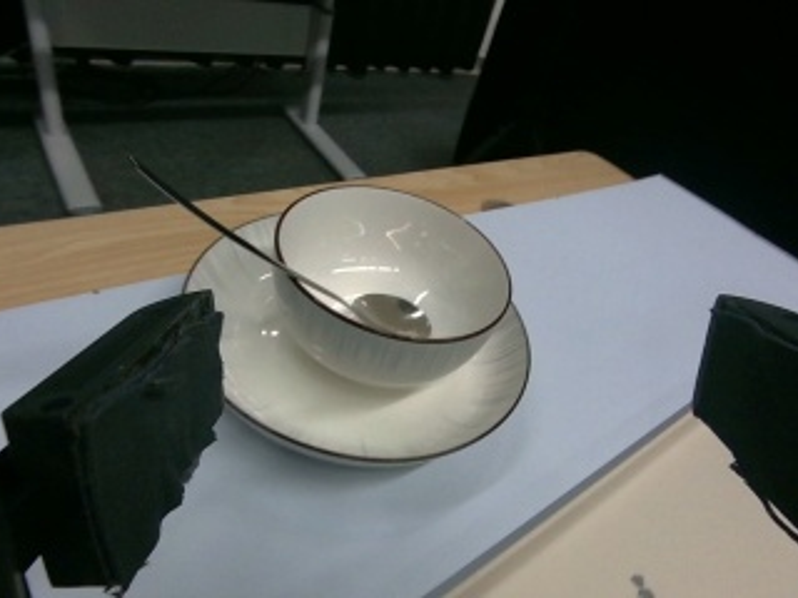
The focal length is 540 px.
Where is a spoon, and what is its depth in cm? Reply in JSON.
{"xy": [380, 310], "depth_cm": 28.8}
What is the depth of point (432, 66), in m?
2.646
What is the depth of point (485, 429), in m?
0.246
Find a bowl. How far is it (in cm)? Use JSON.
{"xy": [370, 240], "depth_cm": 29.4}
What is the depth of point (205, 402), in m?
0.084
